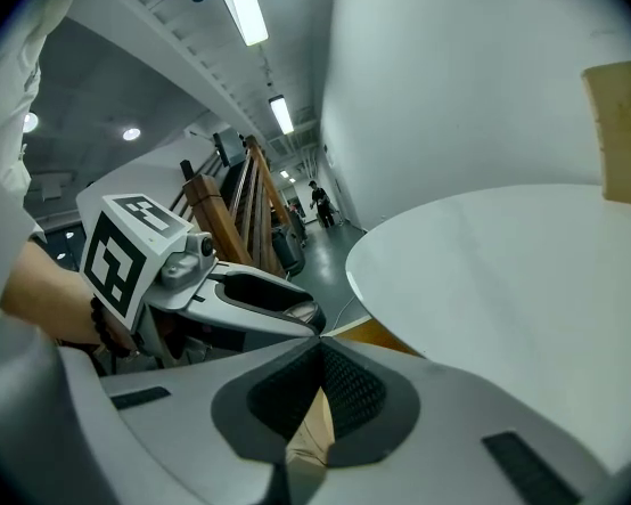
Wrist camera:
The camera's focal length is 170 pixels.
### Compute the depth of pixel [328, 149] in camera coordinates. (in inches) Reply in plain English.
Pixel [328, 149] has a depth from the camera of 121.1 in.

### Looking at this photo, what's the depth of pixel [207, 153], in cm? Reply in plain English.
Looking through the camera, pixel [207, 153] is about 390.4 cm away.

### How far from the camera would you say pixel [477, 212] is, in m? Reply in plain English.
Pixel [477, 212] has a depth from the camera of 0.266 m.

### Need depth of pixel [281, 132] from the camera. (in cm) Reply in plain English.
From the lens, pixel [281, 132] is about 305.9 cm away.

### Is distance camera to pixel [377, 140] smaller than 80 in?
yes

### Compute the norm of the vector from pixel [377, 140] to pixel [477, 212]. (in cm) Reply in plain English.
The direct distance between pixel [377, 140] and pixel [477, 212] works out to 122.1 cm.

